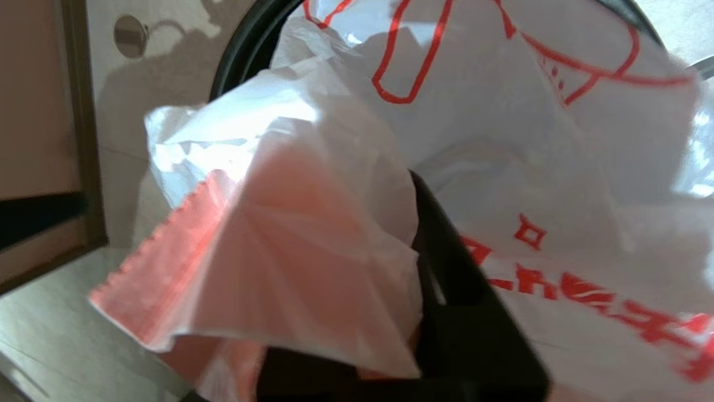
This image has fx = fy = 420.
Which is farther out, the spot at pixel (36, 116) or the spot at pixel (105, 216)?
spot at pixel (105, 216)
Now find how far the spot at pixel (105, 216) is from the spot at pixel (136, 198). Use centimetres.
9.7
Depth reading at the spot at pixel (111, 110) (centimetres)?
64.1
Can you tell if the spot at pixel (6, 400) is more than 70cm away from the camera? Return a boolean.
True
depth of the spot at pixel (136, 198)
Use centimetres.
63.9
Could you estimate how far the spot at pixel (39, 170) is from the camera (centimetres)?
59.7
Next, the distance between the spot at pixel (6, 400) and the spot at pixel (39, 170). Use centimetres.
83.9
